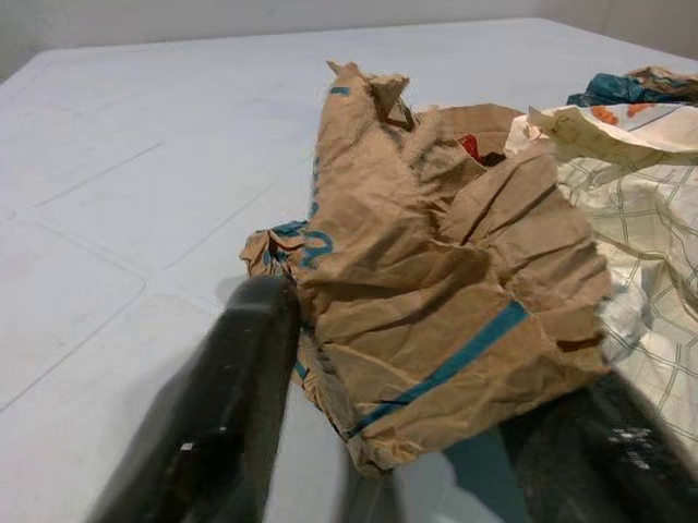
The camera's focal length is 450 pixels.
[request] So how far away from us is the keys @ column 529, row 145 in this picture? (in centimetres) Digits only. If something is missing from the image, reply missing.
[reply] missing
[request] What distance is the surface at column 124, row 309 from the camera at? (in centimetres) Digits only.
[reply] 18.0
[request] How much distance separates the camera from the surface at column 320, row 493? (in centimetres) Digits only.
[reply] 11.9
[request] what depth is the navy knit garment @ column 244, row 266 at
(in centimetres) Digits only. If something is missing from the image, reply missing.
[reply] missing
